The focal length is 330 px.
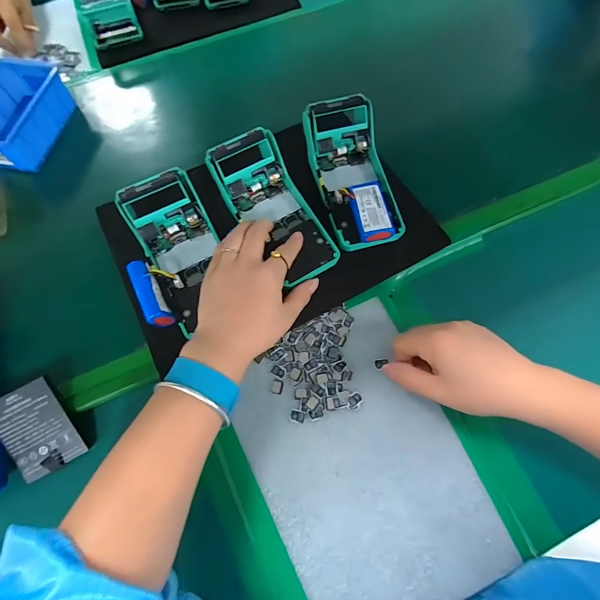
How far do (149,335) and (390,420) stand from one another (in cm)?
26.1

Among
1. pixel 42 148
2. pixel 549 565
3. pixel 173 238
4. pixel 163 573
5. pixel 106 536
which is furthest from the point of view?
pixel 42 148

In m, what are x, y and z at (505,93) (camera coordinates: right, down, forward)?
(0.504, -0.506, 0.796)

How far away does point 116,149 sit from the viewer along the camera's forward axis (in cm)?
54.0

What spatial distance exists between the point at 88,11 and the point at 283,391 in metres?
0.605

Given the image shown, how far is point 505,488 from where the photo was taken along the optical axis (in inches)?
12.03

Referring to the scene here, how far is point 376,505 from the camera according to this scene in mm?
301

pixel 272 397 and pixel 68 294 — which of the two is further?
pixel 68 294

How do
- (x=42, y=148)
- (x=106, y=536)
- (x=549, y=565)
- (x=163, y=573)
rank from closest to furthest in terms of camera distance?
(x=106, y=536)
(x=163, y=573)
(x=549, y=565)
(x=42, y=148)

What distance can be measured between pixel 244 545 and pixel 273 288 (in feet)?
0.767

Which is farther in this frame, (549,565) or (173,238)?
(173,238)

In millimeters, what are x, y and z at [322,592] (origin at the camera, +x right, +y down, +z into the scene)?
(19, 248, 276)

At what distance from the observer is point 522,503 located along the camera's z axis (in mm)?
301

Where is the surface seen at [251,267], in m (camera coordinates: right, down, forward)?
(-0.044, -0.029, 0.297)

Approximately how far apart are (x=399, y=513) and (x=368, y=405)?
9.7 centimetres

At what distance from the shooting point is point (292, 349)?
1.148ft

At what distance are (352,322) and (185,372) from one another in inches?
7.27

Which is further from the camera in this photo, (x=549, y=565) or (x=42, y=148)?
(x=42, y=148)

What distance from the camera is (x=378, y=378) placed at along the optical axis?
1.106 feet

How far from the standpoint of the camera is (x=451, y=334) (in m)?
0.284

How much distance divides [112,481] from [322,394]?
0.189 meters

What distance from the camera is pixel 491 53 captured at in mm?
756

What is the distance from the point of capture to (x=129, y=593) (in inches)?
6.73
